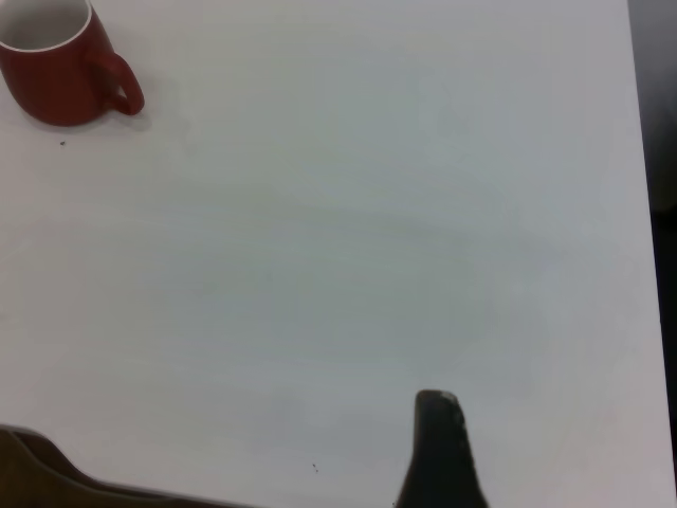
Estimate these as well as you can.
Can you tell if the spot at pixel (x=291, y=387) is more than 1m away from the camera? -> no
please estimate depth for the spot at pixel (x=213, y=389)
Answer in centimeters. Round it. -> 48
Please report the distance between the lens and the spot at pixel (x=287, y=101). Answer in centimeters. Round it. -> 61
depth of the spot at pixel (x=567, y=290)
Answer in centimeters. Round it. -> 53
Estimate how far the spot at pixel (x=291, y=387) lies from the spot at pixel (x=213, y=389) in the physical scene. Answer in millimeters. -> 58
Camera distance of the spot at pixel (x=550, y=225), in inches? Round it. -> 22
